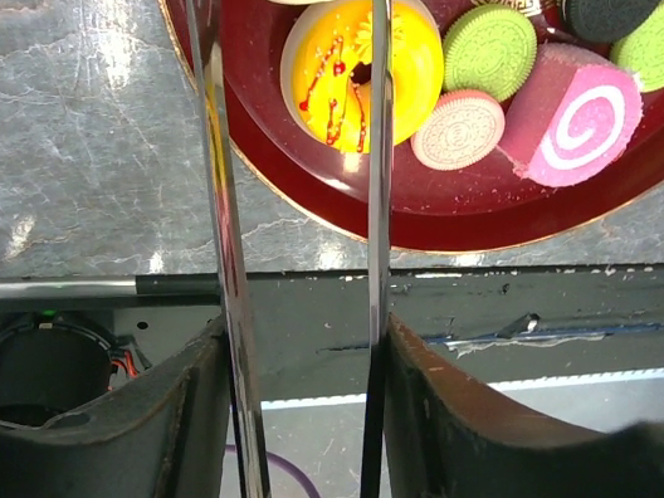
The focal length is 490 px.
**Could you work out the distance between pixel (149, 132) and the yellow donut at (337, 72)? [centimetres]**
I'd say 9.5 centimetres.

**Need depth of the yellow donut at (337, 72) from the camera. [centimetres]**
About 19.1 centimetres from the camera.

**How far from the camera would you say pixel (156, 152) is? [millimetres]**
Roughly 233 millimetres.

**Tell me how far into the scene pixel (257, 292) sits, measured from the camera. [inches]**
11.7 inches or so.

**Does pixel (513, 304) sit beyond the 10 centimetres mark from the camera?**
Yes.

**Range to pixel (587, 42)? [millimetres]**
232 millimetres, roughly.

